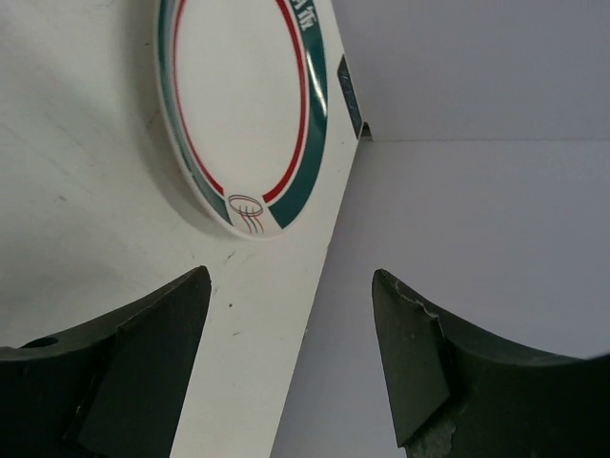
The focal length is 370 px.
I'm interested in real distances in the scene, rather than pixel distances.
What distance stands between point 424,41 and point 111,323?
436 mm

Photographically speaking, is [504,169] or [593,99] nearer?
[593,99]

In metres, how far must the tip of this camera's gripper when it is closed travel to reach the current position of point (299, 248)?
0.22

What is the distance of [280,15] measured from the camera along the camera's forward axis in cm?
28.2

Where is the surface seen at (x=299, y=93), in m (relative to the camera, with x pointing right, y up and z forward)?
(-0.005, 0.122, 0.320)

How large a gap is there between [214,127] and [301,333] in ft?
0.77

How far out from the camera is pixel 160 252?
0.670ft

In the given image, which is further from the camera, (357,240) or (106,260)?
(357,240)

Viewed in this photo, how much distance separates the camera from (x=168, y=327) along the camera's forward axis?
0.341 ft

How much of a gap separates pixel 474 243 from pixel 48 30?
0.43 m

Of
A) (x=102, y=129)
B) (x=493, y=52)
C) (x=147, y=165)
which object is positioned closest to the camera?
(x=102, y=129)

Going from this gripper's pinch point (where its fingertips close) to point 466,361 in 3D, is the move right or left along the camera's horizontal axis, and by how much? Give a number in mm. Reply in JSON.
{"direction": "right", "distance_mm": 34}

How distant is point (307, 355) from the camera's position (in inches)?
16.92

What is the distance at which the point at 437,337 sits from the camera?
0.262 ft

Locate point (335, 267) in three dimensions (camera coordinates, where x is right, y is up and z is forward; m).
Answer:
(0.038, -0.042, 0.477)

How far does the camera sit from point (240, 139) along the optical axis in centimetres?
26.1

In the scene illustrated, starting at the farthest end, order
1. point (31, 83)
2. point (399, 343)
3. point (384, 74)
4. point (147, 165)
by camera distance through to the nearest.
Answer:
point (384, 74), point (147, 165), point (31, 83), point (399, 343)

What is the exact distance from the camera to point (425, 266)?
0.44 meters

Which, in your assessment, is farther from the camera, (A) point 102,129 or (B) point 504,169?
(B) point 504,169

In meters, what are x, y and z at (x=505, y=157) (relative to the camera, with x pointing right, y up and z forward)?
(0.262, 0.101, 0.486)

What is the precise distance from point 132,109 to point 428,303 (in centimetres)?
16.1

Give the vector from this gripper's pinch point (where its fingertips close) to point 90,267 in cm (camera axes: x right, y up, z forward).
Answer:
(-9.0, 0.2, 1.7)

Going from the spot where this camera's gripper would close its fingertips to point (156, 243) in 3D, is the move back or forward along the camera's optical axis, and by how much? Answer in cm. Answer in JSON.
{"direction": "forward", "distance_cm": 5.1}

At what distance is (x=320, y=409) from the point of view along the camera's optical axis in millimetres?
397

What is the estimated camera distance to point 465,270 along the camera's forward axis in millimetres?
427

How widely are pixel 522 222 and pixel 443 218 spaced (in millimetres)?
88

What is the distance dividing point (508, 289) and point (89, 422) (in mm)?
425
